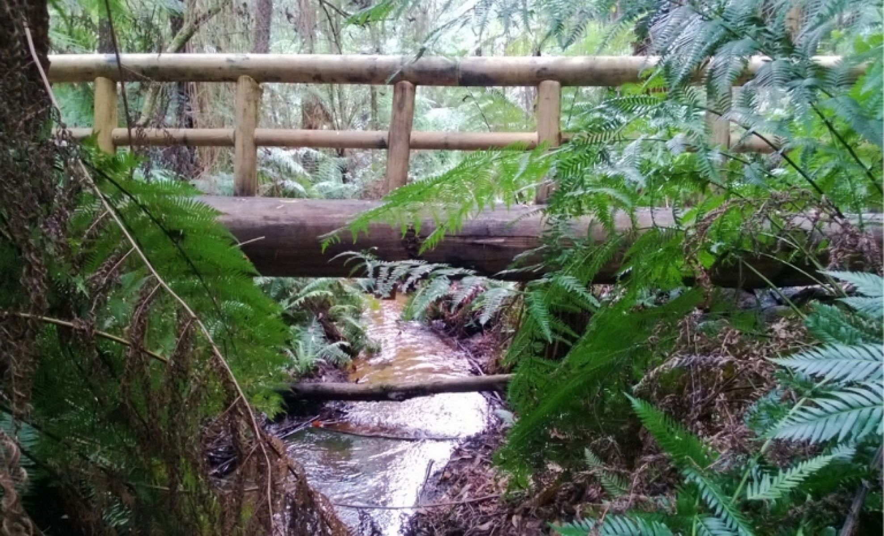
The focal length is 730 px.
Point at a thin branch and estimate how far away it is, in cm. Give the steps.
Pixel: (180, 300)
Endpoints: (25, 28), (272, 519)
Size in pixels = sqrt((272 - 25)**2 + (519 - 28)**2) = 550 px
Physical size ~ 147.8 cm
Depth = focal length * physical size / size in pixels = 730 * 147.8 / 550 = 196.2 cm
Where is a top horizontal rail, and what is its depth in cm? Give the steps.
Pixel: (356, 70)
Endpoints: (54, 70), (834, 64)
Size in pixels = sqrt((834 - 54)**2 + (70 - 64)**2) = 780 px
Physical size ~ 442.3 cm
Depth = focal length * physical size / size in pixels = 730 * 442.3 / 780 = 413.9 cm
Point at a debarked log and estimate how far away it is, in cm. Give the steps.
Pixel: (393, 388)
Endpoints: (280, 394), (512, 376)
Size in pixels = sqrt((512 - 280)**2 + (394 - 376)**2) = 233 px
Physical size ~ 133.3 cm
Depth = focal length * physical size / size in pixels = 730 * 133.3 / 233 = 417.6 cm
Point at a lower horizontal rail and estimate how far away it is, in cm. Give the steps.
Pixel: (340, 139)
Endpoints: (75, 133), (770, 149)
Size in pixels = sqrt((770 - 75)**2 + (149 - 133)**2) = 695 px
Physical size ~ 422.5 cm
Depth = focal length * physical size / size in pixels = 730 * 422.5 / 695 = 443.8 cm
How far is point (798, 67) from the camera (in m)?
1.887
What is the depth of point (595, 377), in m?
2.392
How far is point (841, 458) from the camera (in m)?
1.647
